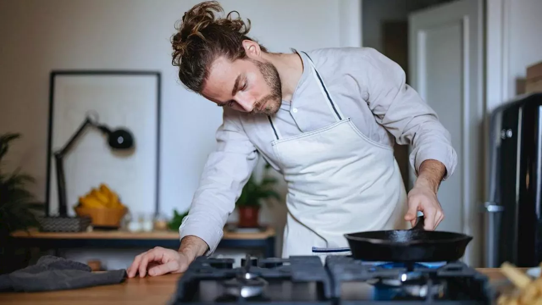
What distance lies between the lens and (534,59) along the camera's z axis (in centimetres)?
320

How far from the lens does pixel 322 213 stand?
1698mm

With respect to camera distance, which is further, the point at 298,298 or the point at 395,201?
the point at 395,201

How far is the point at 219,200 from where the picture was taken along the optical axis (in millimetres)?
1590

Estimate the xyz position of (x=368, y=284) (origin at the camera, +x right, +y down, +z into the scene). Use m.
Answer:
(0.17, 0.23, 1.02)

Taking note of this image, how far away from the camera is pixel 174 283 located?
45.5 inches

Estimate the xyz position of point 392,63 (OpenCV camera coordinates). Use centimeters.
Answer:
(35, -26, 165)

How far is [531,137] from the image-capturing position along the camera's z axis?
261 centimetres

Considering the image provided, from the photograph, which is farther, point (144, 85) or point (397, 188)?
point (144, 85)

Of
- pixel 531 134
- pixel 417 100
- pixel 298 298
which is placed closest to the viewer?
pixel 298 298

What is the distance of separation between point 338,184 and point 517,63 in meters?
2.02

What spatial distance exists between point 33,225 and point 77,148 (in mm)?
565

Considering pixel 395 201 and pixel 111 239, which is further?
pixel 111 239

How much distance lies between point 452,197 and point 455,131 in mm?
407

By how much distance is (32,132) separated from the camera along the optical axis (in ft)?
11.2

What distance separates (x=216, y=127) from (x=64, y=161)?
2.98 feet

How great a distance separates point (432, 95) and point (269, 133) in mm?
2254

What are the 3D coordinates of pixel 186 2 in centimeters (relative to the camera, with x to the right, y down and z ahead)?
(-50, -89, 339)

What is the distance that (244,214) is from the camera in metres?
3.07

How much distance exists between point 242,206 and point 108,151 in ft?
2.99

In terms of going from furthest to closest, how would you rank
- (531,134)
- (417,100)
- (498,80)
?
1. (498,80)
2. (531,134)
3. (417,100)

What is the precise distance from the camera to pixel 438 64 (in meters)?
3.63

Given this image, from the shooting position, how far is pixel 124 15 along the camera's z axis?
3400 mm
